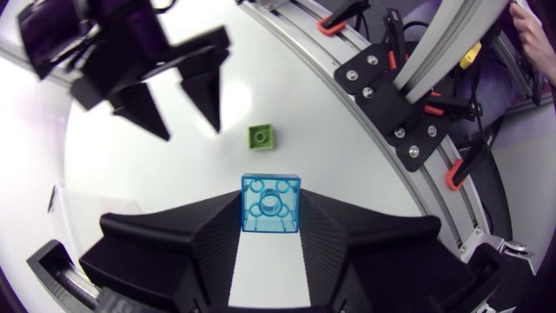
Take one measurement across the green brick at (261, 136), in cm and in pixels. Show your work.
Real size ≈ 3.3 cm
Edge pixels: (248, 138), (273, 136)
Size in pixels = √((273 - 248)² + (138 - 136)²) = 25 px
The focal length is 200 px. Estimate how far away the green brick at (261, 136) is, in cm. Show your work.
Depth = focal length · real size / size in pixels = 200 · 3.3 / 25 = 26.4 cm
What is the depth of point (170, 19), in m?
0.399
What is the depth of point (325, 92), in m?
0.271
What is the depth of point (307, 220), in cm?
8.3
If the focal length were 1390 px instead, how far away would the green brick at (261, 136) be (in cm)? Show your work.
Depth = focal length · real size / size in pixels = 1390 · 3.3 / 25 = 183.5 cm
